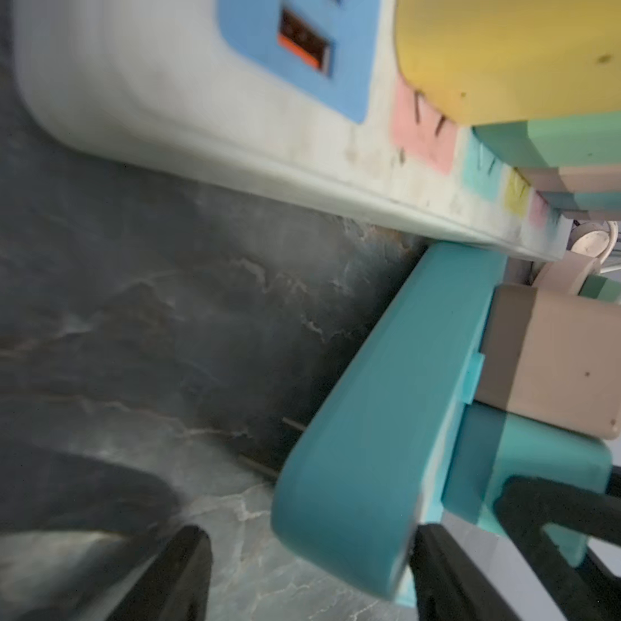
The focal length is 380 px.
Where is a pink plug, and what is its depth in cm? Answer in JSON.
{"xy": [561, 360], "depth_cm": 12.0}
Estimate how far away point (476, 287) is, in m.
0.133
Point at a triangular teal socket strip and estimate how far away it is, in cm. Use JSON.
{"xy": [391, 395], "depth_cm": 10.0}
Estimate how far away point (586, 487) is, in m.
0.117
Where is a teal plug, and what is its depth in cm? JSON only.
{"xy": [524, 466], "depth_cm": 12.3}
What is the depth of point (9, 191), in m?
0.058
